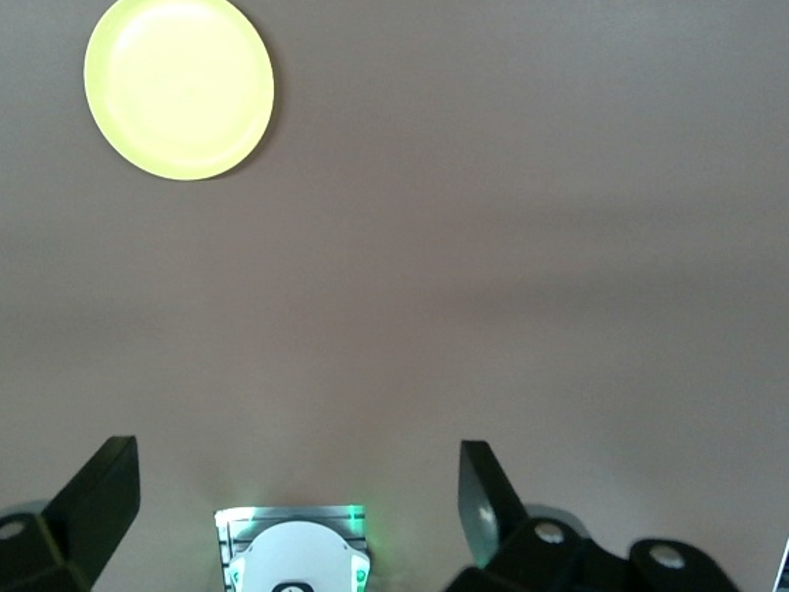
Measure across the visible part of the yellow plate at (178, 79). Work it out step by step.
True size ≈ 18.5 cm
Opposite edges: (85, 81), (273, 81)
Size in pixels = 273 - 85 = 188 px
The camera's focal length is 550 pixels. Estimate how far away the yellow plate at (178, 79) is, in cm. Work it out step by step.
Depth = focal length · true size / size in pixels = 550 · 18.5 / 188 = 54.1 cm
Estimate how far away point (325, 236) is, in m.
0.603
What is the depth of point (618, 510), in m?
0.722
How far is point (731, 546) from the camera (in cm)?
74.0
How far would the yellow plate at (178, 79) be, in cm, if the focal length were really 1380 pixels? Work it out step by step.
Depth = focal length · true size / size in pixels = 1380 · 18.5 / 188 = 135.8 cm
